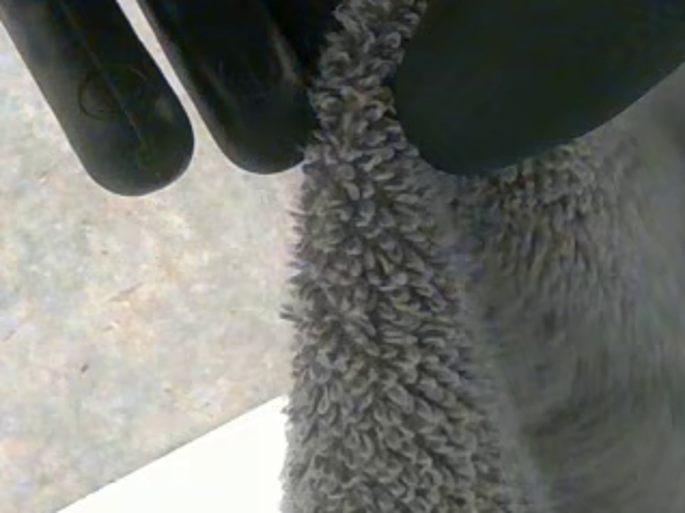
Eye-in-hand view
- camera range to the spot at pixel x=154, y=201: 0.72 meters
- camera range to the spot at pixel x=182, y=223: 0.73 meters
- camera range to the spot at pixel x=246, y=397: 0.77 meters
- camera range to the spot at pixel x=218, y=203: 0.74 meters
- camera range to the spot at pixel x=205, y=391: 0.75 meters
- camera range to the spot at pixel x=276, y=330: 0.77 meters
